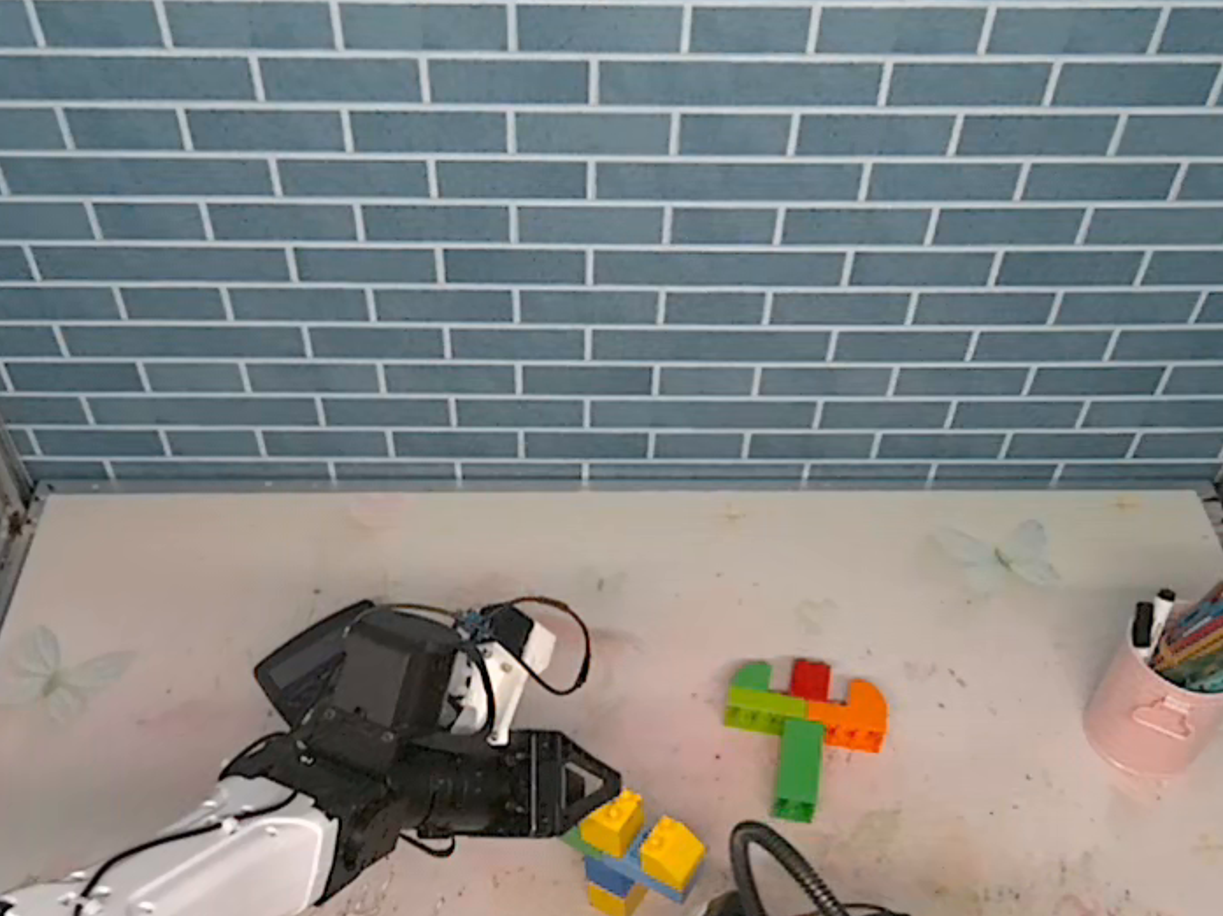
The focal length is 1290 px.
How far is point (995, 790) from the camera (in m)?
1.015
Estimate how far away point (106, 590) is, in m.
1.157
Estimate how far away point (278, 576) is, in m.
1.172
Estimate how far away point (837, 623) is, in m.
1.144
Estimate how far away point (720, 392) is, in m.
1.185
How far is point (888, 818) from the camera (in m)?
1.014
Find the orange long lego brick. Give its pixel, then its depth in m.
(860, 723), 1.043 m
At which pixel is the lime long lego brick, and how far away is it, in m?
(757, 711), 1.059 m
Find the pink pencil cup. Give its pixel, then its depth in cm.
(1151, 723), 98.3 cm
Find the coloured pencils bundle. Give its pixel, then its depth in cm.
(1213, 641), 97.0 cm
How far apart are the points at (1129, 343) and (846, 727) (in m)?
0.441
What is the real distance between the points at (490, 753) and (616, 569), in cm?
41.2
